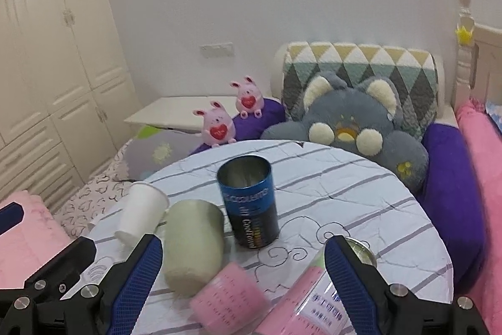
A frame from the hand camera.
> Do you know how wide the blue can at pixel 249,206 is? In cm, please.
Around 6.1 centimetres
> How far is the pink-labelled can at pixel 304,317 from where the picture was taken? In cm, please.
Around 18.6 centimetres
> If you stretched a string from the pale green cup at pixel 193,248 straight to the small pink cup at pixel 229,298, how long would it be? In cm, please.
Around 7.7 centimetres
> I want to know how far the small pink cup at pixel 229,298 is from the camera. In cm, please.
Around 23.1 centimetres
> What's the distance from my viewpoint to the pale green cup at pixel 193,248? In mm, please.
Around 283 millimetres
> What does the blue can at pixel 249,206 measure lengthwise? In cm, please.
Around 12.4 centimetres
